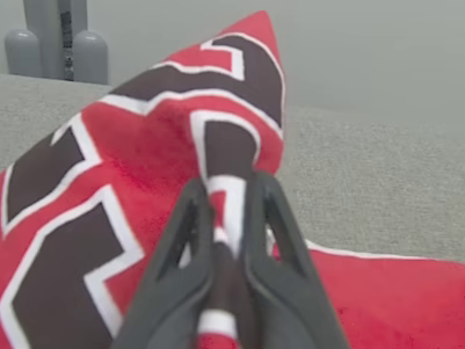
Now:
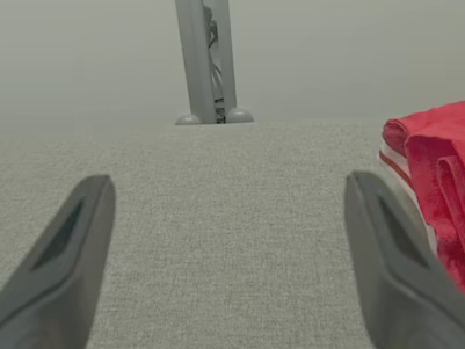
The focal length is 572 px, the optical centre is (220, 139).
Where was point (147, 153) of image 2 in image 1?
out of view
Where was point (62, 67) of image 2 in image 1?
out of view
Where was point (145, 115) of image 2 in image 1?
out of view
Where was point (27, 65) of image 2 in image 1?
out of view
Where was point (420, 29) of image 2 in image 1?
out of view
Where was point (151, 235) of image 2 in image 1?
out of view
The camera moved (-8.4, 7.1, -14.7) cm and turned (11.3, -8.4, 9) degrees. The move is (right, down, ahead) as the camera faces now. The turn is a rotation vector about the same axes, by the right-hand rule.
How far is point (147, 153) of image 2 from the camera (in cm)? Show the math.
Match in image 1: out of view, so can't triangulate
Depth ~ 46.6 cm
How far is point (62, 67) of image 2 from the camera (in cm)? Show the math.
Match in image 1: out of view, so can't triangulate
Depth ~ 80.2 cm
